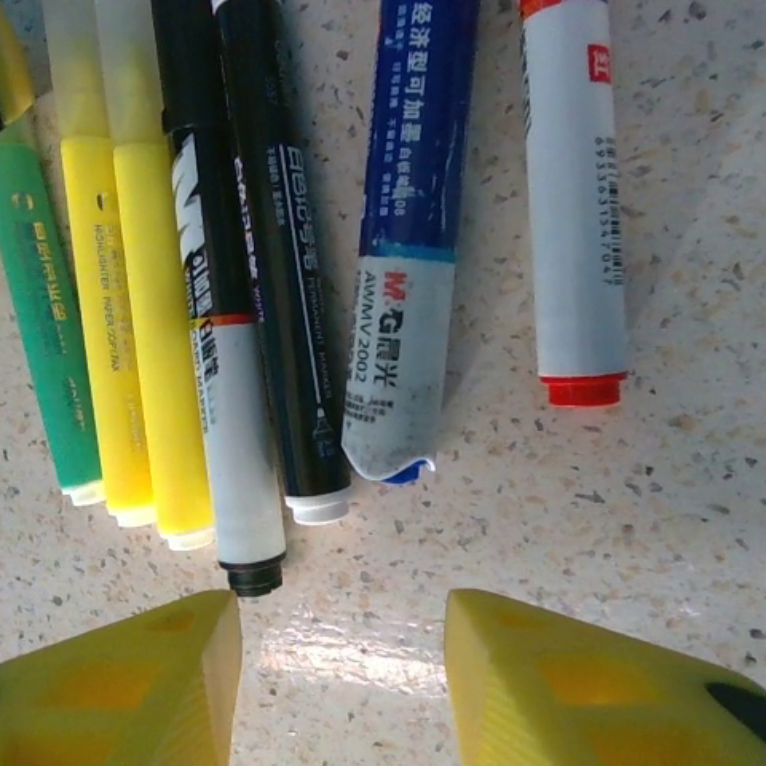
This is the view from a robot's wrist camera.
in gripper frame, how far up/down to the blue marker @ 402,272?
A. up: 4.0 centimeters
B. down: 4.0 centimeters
A.
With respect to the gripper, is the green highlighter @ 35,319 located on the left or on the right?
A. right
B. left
B.
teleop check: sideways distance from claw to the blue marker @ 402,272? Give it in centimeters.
right: 1.1 centimeters
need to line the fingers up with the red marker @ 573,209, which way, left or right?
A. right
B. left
A.
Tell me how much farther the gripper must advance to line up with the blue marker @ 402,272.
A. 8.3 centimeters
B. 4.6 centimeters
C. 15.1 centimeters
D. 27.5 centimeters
B.
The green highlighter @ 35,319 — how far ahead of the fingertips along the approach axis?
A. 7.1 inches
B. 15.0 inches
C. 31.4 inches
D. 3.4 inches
D.
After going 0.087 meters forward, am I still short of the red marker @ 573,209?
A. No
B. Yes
A.
